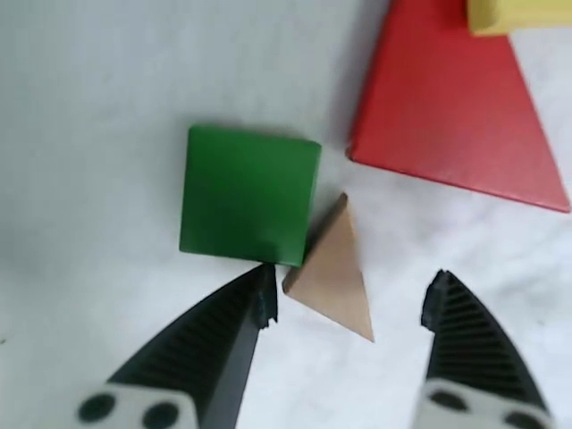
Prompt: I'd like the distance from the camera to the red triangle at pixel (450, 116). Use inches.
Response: 4 in.

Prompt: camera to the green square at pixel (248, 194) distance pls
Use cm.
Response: 11 cm.

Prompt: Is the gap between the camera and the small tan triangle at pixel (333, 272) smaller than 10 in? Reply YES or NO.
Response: YES.

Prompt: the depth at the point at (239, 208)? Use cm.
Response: 11 cm.

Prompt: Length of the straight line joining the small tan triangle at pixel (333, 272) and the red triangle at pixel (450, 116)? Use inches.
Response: 2 in.

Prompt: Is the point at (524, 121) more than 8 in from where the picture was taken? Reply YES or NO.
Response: NO.

